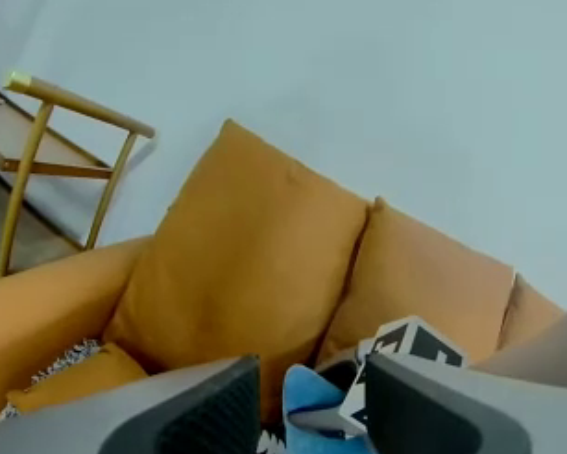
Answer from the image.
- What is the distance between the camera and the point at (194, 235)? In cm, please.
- Depth: 48.5cm.
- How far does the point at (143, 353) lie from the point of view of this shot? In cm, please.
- It's about 45.0cm away.
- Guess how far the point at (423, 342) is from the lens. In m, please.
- The camera is 0.190m from the point at (423, 342).
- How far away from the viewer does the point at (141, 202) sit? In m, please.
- 0.673m, roughly.
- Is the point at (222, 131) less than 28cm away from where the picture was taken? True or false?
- false
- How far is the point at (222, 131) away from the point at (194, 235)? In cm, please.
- It comes to 22.7cm.
